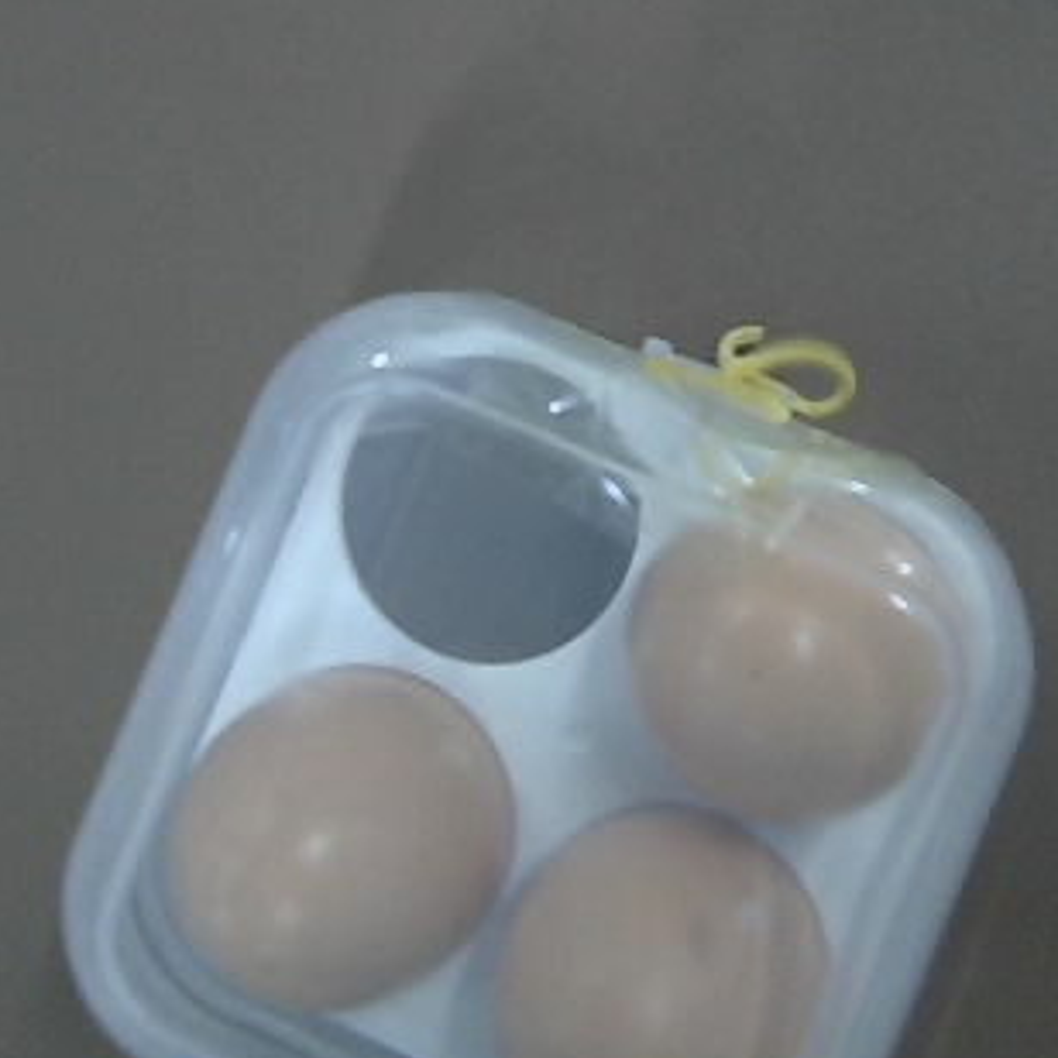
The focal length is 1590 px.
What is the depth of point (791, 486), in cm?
20.1
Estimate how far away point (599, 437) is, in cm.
21.8
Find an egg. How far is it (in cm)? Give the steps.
Location: (341, 829)
Edges: (252, 712), (424, 969)
Size in pixels = sqrt((424 - 252)^2 + (969 - 712)^2) = 309 px
Physical size: about 3.9 cm
Distance = focal length * physical size / size in pixels = 1590 * 3.9 / 309 = 20.1 cm
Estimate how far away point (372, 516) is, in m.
0.22
